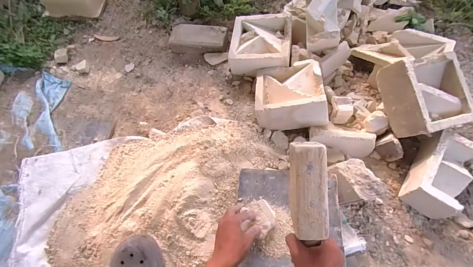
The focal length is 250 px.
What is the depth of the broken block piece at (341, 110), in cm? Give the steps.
Edge pixels: (341, 96), (341, 124)
Real size ≈ 8.6 cm
Size in pixels = 124 − 96 = 28 px
Depth = focal length × real size / size in pixels = 250 × 8.6 / 28 = 76.8 cm
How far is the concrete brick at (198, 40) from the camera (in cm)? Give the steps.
Edge pixels: (169, 39), (227, 40)
Real size ≈ 22.6 cm
Size in pixels = √((227 − 169)² + (40 − 39)²) = 58 px
Depth = focal length × real size / size in pixels = 250 × 22.6 / 58 = 97.4 cm
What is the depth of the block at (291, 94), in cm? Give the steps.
Edge pixels: (254, 94), (325, 95)
Real size ≈ 21.6 cm
Size in pixels = √((325 − 254)² + (95 − 94)²) = 71 px
Depth = focal length × real size / size in pixels = 250 × 21.6 / 71 = 76.1 cm
